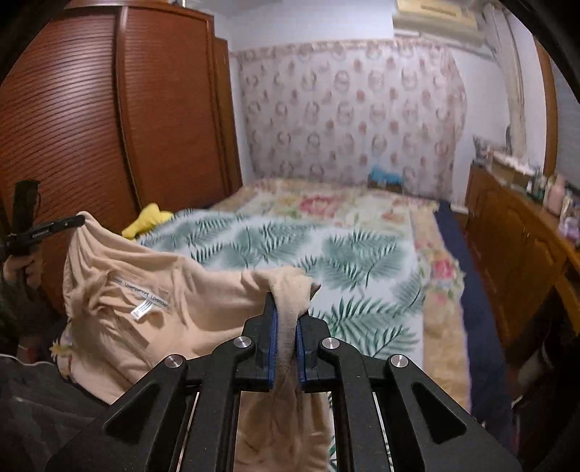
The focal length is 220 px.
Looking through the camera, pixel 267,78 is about 188 cm away.
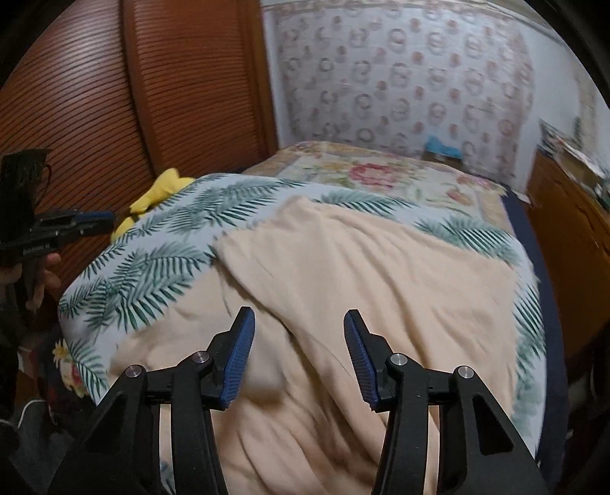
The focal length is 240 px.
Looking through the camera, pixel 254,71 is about 104 cm away.
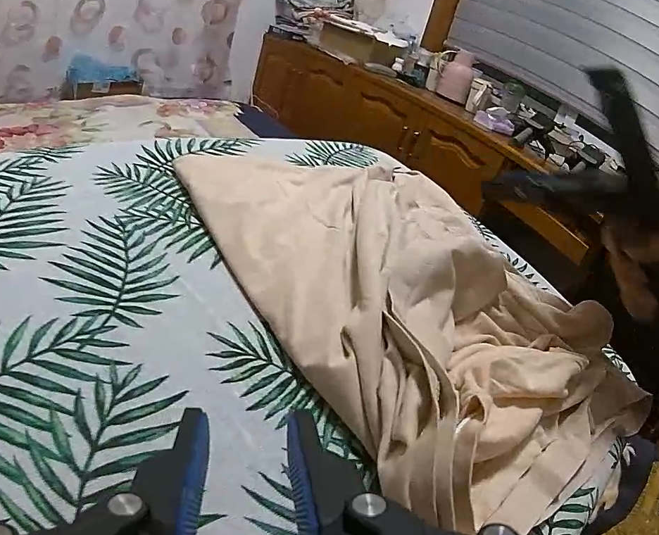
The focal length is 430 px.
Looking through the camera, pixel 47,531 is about 6 cm away.
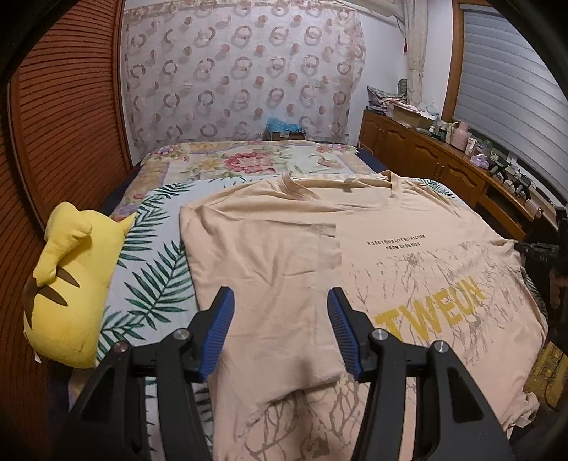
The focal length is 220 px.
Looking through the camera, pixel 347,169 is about 115 cm away.
